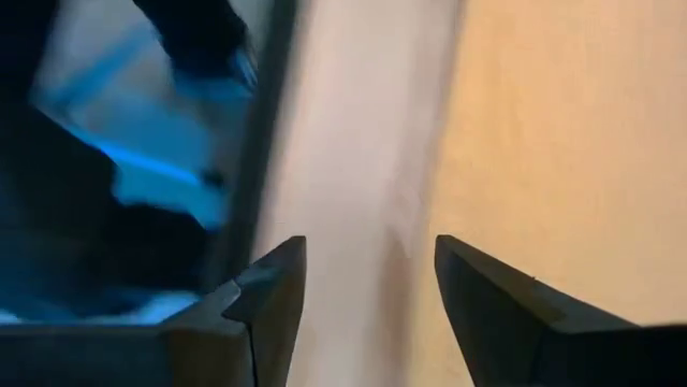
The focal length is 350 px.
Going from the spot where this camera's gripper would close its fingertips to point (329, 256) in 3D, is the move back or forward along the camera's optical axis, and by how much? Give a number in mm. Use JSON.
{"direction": "forward", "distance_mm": 40}

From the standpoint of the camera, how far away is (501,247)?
14.7 centimetres

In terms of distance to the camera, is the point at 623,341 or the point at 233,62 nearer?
the point at 623,341

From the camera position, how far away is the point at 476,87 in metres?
0.154

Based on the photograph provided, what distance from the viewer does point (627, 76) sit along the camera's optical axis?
0.498 feet

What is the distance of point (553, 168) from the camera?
0.149m

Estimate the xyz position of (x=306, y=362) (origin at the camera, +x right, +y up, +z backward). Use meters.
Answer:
(-0.014, -0.070, -0.145)

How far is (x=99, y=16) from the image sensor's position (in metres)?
0.160

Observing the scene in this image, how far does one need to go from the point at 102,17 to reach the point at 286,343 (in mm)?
171

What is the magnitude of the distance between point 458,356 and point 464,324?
64 millimetres

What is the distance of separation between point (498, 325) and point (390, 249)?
7.5cm

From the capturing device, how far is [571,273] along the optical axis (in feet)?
0.474

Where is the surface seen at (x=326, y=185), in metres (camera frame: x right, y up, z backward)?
(-0.006, 0.004, -0.153)

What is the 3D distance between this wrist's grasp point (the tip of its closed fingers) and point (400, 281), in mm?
45

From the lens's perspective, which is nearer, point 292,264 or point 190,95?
point 292,264

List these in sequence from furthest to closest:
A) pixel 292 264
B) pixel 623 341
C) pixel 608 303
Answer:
pixel 608 303, pixel 292 264, pixel 623 341

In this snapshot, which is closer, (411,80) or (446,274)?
(446,274)

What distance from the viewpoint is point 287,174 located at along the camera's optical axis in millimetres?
154

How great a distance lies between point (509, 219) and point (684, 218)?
0.072 metres

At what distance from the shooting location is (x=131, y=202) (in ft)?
0.495

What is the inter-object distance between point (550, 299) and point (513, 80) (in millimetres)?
119

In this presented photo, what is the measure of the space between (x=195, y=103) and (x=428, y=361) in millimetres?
150

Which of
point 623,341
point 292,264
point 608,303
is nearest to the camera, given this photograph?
point 623,341

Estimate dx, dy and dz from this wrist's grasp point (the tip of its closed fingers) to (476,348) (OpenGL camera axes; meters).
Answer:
(0.023, -0.019, 0.024)

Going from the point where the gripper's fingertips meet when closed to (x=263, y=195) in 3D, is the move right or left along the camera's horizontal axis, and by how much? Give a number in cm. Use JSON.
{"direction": "left", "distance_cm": 4.4}

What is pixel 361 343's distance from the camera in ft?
0.476

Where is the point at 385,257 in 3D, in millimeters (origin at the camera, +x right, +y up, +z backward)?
(19, -27, -148)
